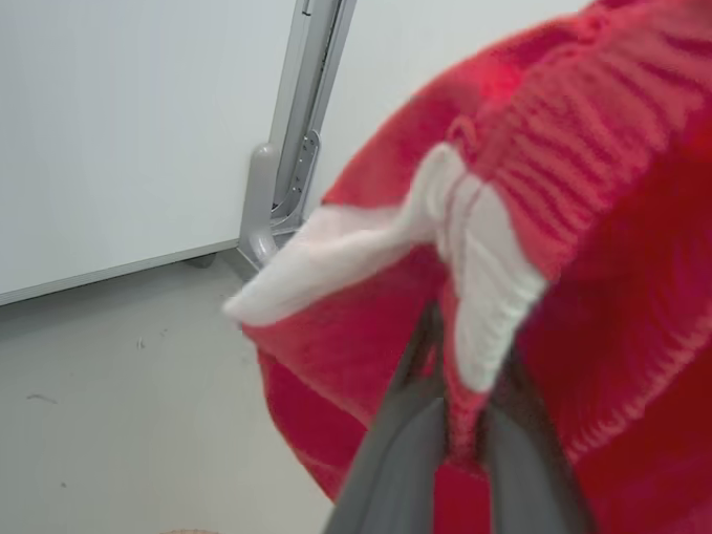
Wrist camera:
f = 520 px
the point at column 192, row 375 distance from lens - 669mm.
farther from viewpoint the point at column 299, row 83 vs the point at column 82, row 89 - The point at column 299, row 83.
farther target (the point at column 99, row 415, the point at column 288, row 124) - The point at column 288, row 124.
